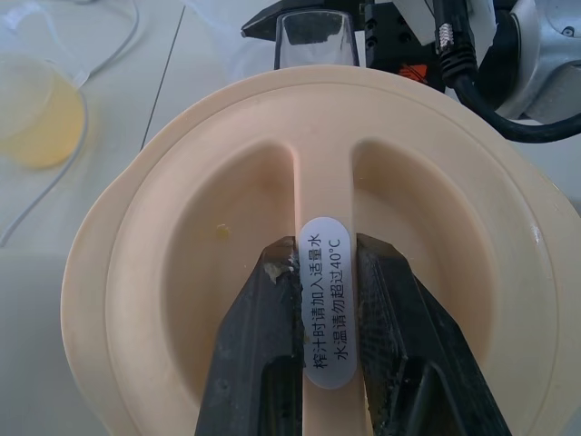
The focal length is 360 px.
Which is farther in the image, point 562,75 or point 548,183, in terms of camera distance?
point 562,75

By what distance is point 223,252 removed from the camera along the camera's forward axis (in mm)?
117

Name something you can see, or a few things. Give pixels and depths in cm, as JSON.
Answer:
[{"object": "white label", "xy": [324, 300], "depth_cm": 8.6}, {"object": "cream lid", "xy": [309, 236], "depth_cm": 9.2}]

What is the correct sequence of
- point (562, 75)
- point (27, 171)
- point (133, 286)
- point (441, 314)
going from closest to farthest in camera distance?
1. point (441, 314)
2. point (133, 286)
3. point (562, 75)
4. point (27, 171)

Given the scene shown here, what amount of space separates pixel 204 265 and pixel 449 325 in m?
0.072

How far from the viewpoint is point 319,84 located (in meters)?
0.109

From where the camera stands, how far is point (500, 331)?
3.52 inches

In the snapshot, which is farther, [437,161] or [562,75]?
[562,75]

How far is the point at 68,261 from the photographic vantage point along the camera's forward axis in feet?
0.321

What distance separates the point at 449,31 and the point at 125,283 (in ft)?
0.428

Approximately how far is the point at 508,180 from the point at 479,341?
0.044m

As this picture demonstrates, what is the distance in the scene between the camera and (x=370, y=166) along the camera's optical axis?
110 millimetres

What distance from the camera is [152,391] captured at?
0.087 m

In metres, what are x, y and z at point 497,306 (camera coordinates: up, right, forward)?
(-0.022, 0.053, 0.091)

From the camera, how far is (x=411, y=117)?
0.343ft

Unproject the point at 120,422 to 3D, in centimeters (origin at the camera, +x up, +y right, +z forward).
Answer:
(-5.0, -4.1, 8.6)

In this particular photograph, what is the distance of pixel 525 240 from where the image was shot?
0.304ft
